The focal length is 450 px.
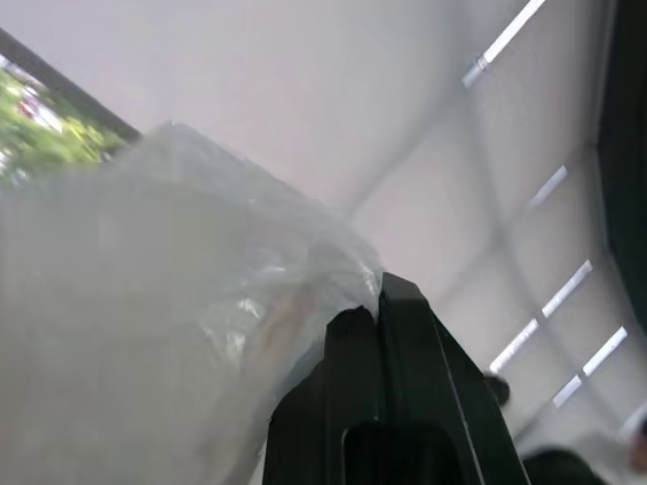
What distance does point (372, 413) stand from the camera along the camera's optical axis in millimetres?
59

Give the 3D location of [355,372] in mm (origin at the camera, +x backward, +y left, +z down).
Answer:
(-65, -5, 19)

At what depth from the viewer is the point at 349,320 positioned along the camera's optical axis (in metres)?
0.08

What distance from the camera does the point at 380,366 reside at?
69 mm

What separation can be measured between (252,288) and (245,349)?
0.01 meters

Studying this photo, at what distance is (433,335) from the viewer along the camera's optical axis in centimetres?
7.1

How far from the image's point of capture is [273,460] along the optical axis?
0.205ft

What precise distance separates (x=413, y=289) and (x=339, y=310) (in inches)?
0.59

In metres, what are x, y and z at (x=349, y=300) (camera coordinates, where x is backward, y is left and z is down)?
(-0.082, -0.005, 0.011)

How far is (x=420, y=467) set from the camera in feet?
0.20

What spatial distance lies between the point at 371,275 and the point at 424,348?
1.9 centimetres

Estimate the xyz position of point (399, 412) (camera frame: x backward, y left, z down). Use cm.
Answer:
(-6.1, -1.0, 2.3)

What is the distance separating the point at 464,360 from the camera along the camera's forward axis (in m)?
0.07

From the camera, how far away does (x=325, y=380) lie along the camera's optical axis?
0.209 feet

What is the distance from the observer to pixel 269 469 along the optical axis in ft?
0.20
